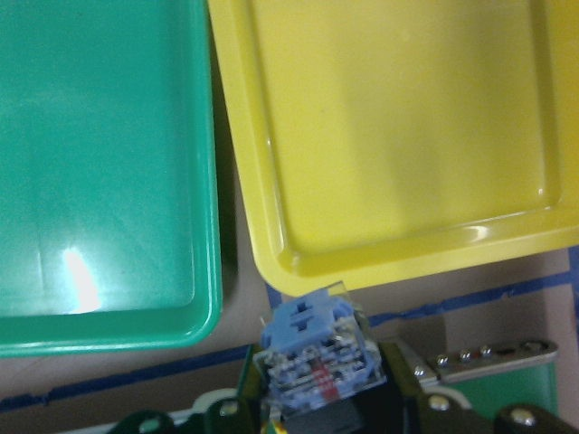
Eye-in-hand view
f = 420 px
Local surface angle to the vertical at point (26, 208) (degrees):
90
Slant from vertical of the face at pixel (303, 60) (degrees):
90
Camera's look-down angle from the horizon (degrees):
82
